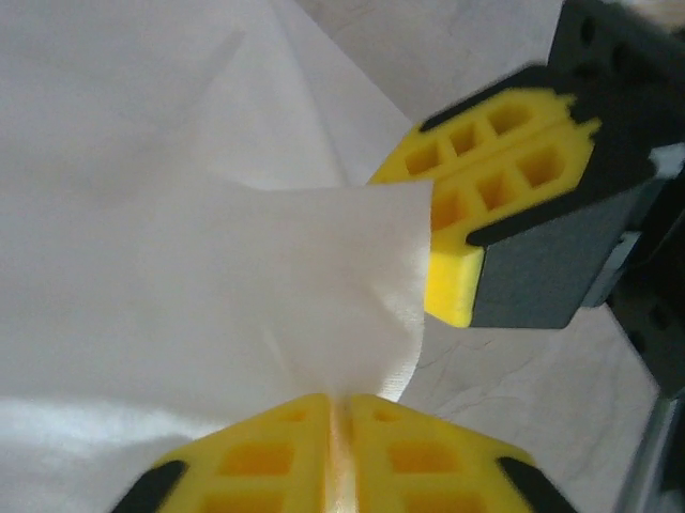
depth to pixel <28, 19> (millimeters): 203
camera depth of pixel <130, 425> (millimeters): 175
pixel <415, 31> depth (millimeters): 327
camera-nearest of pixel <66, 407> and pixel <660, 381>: pixel <660, 381>
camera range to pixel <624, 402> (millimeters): 314
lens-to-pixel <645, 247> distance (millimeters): 108
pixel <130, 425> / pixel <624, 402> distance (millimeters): 337
